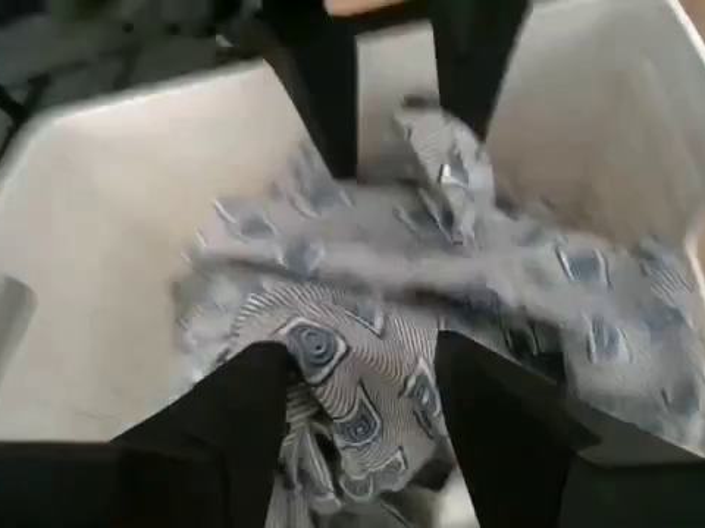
Between point (x=34, y=446) and point (x=602, y=112), the nearer to the camera turns out to be point (x=34, y=446).
The distance from the camera to point (x=495, y=453) comes out to 0.079m.
Point (x=116, y=109) has a depth from the camera of 0.267m.
Comparing point (x=146, y=121) with point (x=520, y=497), the object at greater depth is point (x=146, y=121).
